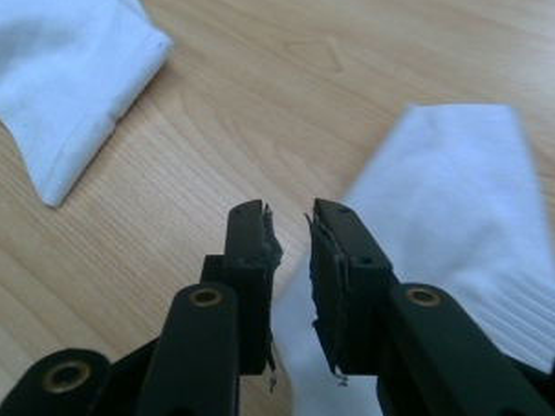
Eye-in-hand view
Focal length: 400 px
**Please report the distance between the lens and point (449, 85). Use m.**
about 0.181 m

**Please report the distance between the lens and point (482, 85). Use m.**
about 0.180 m

**Please report the distance between the lens and point (495, 191). Use m.**
about 0.158 m

**Please report the distance between the lens and point (347, 222). Use m.**
about 0.091 m

